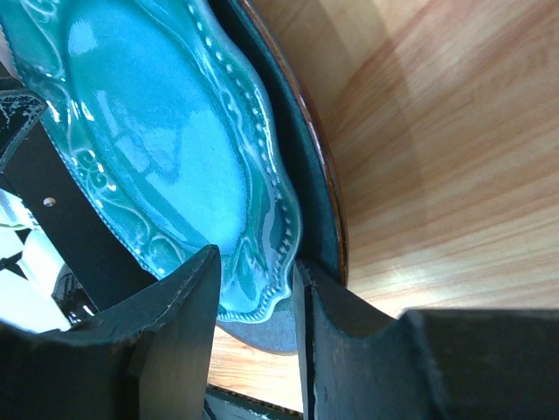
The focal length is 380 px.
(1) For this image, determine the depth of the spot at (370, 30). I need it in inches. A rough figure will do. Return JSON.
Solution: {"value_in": 4}
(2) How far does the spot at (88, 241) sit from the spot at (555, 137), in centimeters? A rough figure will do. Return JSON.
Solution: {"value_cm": 29}
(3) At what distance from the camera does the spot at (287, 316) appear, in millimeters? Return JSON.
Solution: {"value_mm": 172}
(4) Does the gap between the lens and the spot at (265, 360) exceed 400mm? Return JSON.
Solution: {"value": false}
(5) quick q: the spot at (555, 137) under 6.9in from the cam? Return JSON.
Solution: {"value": true}
